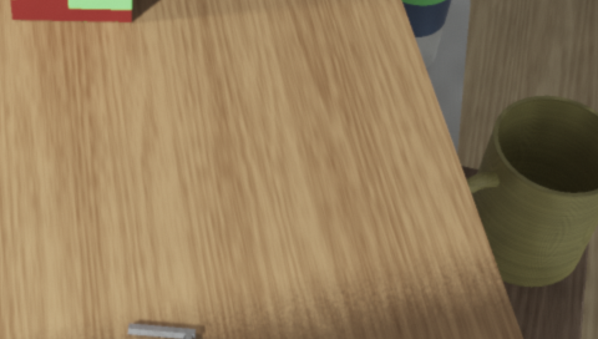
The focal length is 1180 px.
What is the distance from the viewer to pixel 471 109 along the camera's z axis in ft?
6.444

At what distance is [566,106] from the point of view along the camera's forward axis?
2.638ft

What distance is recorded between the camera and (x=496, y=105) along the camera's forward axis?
6.483ft

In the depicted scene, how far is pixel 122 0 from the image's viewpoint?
538mm

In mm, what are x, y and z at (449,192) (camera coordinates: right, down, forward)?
(64, 10, 505)

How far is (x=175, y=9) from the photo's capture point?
1.835 feet

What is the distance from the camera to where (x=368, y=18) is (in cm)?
57.0

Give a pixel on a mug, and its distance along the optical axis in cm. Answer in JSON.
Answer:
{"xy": [555, 158], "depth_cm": 84.1}

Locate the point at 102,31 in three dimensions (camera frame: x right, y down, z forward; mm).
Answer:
(-91, -64, 544)

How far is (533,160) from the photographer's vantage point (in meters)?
0.848

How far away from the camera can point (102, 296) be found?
0.450 m
